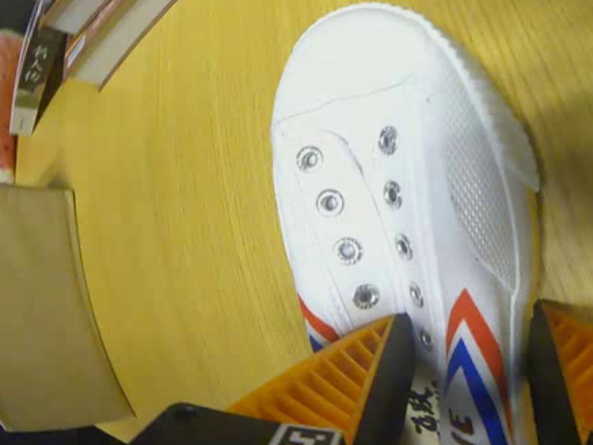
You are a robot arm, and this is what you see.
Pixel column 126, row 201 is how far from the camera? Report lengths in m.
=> 0.346
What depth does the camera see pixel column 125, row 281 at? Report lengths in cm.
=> 35.9
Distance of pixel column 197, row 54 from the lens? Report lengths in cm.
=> 28.2
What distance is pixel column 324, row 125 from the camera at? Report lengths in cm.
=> 15.9
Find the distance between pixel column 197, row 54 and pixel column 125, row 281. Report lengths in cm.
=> 21.2
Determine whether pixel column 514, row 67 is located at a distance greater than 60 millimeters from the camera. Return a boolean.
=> True
